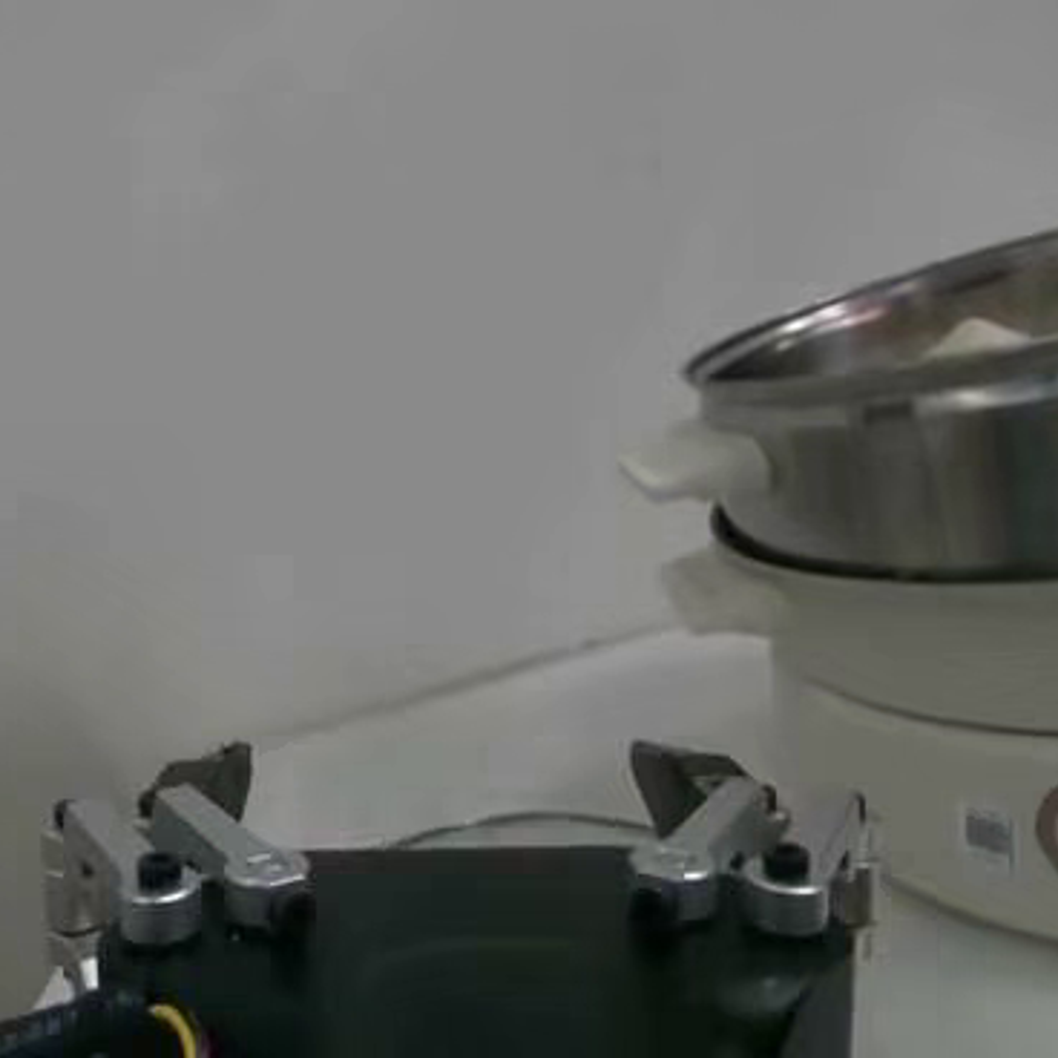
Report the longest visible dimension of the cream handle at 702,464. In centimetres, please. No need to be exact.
~6 centimetres

